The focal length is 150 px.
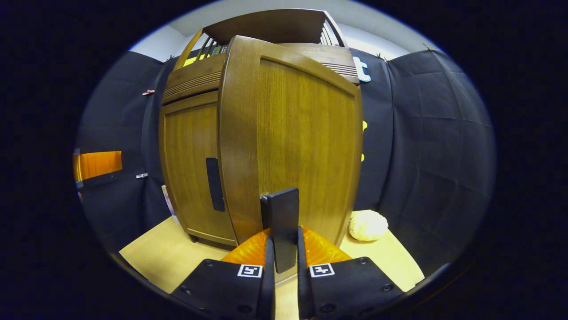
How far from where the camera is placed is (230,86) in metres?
0.092

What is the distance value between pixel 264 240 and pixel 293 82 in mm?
184

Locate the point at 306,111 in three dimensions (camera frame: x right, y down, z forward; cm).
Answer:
(2.7, -7.1, 16.1)

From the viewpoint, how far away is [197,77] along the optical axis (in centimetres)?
24.6

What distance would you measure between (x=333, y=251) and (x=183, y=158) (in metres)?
0.378

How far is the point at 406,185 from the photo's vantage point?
0.705 m

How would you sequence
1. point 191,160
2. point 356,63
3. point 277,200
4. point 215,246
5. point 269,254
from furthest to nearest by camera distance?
1. point 356,63
2. point 215,246
3. point 191,160
4. point 277,200
5. point 269,254

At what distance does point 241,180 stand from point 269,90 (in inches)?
3.96

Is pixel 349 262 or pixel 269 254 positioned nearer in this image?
pixel 349 262

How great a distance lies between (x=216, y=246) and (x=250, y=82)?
0.605m

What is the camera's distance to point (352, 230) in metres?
0.480

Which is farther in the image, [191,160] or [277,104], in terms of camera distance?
[191,160]

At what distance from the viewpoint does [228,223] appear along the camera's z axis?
0.335 metres

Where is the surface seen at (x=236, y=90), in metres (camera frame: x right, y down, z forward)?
(-0.039, -0.066, 0.095)

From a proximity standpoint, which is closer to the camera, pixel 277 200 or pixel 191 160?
pixel 277 200

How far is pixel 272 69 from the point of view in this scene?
0.382 feet

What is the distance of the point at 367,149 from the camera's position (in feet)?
2.759

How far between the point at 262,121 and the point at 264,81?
0.156 feet

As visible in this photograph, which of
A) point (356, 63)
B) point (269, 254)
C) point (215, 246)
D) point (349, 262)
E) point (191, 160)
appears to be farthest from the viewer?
point (356, 63)

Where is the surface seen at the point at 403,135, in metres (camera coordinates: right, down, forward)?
(0.827, -0.222, 0.720)

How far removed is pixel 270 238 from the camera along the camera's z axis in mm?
108

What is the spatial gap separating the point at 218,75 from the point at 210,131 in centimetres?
15.6

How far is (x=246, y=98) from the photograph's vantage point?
10.1 centimetres
